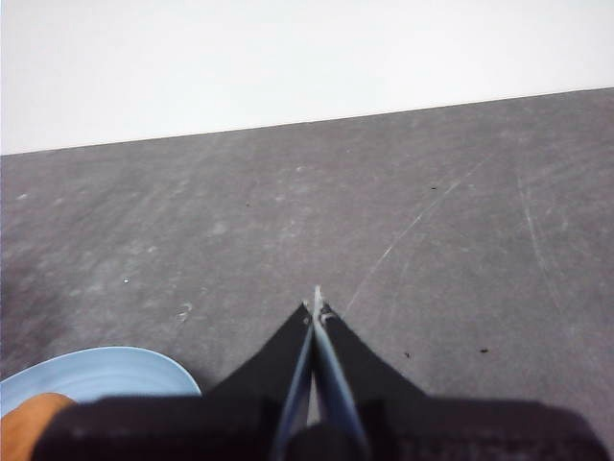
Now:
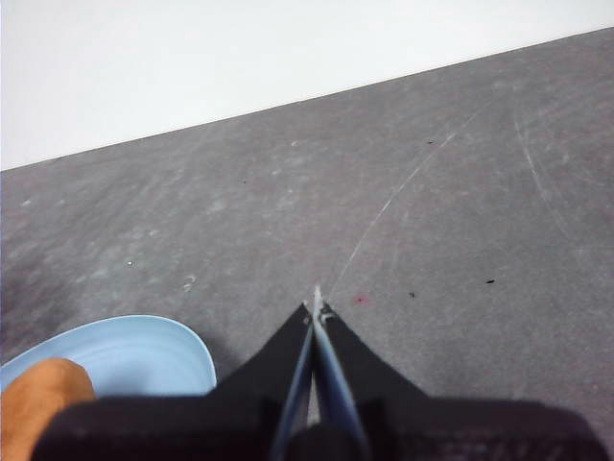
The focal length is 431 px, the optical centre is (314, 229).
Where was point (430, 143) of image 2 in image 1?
[434, 189]
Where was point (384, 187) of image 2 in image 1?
[386, 231]
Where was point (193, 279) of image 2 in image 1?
[189, 307]
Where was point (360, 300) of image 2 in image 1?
hidden
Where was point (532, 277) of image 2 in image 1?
[525, 351]
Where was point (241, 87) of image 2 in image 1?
[250, 102]
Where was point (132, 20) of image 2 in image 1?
[149, 24]
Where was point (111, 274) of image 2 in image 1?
[107, 290]
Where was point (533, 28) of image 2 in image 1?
[543, 78]
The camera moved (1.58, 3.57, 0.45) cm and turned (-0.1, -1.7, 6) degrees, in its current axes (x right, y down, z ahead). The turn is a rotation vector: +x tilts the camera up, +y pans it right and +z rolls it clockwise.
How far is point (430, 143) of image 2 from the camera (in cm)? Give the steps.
Same point in image 1: (434, 189)
Lens distortion: small
Corrected for the turn = (434, 189) rotated by (0.1, 1.7, -6) degrees = (443, 175)
Disparity in y = 175 − 143 = 32 px
Pixels from centre = 175 − 229 = -54 px
Depth = (focal length × move down − pixels from centre × move ahead) ÷ disparity = (431 × 3.57 − (-54) × 0.45) ÷ 32 = (1538.67 − (-24.3)) ÷ 32 = 1562.97 ÷ 32 = 48.8 cm
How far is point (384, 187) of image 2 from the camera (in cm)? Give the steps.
Same point in image 1: (386, 231)
Lens distortion: small
Corrected for the turn = (386, 231) rotated by (0.1, 1.7, -6) degrees = (399, 222)
Disparity in y = 222 − 187 = 35 px
Pixels from centre = 222 − 229 = -7 px
Depth = (focal length × move down − pixels from centre × move ahead) ÷ disparity = (431 × 3.57 − (-7) × 0.45) ÷ 35 = (1538.67 − (-3.15)) ÷ 35 = 1541.82 ÷ 35 = 44.1 cm
